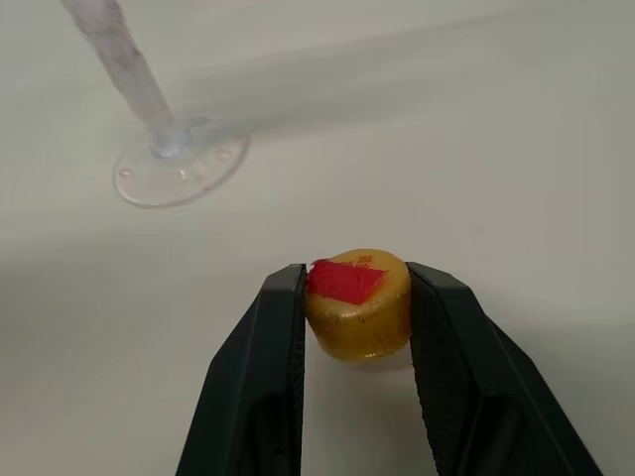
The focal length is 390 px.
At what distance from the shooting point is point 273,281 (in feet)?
0.276

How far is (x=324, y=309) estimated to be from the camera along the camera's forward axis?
0.284ft

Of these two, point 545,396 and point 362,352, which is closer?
point 545,396

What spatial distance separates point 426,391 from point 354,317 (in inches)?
0.80

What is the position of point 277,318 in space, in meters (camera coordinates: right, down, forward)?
(-0.006, 0.015, 0.071)

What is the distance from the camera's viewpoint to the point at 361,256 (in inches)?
3.81

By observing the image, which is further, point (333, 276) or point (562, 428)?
point (333, 276)

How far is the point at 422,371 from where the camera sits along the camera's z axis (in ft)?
0.268

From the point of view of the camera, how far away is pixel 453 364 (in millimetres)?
65

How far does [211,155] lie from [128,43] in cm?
7.1

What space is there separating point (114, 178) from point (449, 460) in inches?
8.99

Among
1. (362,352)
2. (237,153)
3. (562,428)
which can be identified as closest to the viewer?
(562,428)

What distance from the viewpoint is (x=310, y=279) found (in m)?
0.093

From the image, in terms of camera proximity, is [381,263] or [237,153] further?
[237,153]

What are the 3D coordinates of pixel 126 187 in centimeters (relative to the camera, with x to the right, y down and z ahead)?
(-10.7, -2.9, 22.5)

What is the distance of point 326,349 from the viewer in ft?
0.302

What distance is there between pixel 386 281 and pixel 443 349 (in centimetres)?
2.2

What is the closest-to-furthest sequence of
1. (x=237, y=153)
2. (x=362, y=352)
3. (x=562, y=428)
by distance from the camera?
1. (x=562, y=428)
2. (x=362, y=352)
3. (x=237, y=153)

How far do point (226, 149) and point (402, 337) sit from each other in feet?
0.582

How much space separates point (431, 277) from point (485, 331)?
2.1 cm

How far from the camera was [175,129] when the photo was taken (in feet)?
0.749

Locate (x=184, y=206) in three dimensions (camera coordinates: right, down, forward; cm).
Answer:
(-6.9, -1.7, 20.9)

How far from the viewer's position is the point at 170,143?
23.0 centimetres
